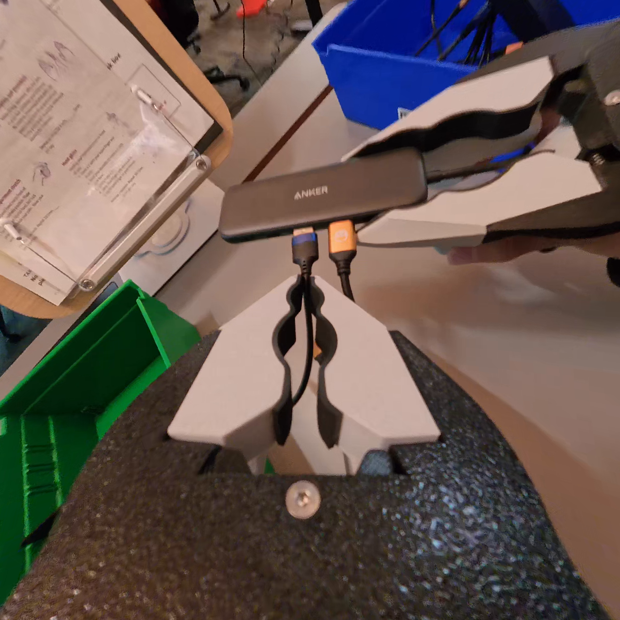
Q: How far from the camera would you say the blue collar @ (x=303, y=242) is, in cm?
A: 15.2
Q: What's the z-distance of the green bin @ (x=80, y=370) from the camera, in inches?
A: 12.7
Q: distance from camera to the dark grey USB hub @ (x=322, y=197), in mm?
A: 156
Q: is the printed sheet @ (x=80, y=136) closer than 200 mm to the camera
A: no
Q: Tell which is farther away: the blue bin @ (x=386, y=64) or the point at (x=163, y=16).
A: point at (x=163, y=16)
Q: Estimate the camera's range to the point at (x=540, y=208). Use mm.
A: 117
